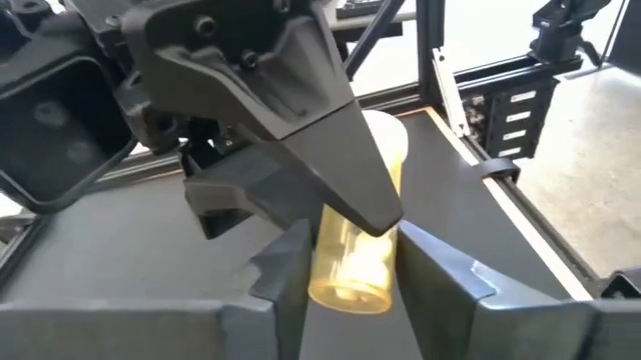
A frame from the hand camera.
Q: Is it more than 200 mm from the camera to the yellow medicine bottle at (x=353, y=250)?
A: no
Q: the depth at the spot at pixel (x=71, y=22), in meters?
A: around 0.11 m
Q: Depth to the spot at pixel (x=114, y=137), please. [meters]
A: around 0.13 m
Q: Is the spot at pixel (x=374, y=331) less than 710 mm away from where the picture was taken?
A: yes
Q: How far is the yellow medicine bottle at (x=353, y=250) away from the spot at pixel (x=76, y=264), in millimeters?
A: around 547 mm
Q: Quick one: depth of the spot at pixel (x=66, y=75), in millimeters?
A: around 108 mm
